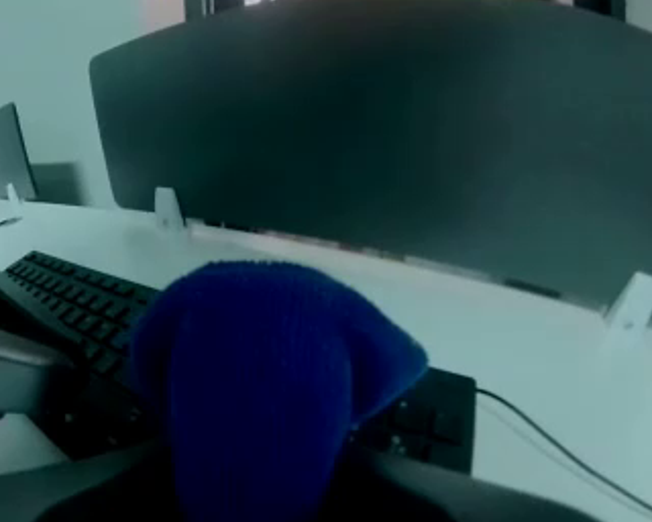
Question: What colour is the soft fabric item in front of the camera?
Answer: The fabric item is blue.

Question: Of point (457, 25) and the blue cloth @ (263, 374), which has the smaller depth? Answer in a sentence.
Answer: The closer one is the blue cloth @ (263, 374).

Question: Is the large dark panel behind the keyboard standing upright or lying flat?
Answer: Standing upright

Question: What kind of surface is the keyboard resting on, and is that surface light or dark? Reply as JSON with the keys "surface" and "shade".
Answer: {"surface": "desk", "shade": "light"}

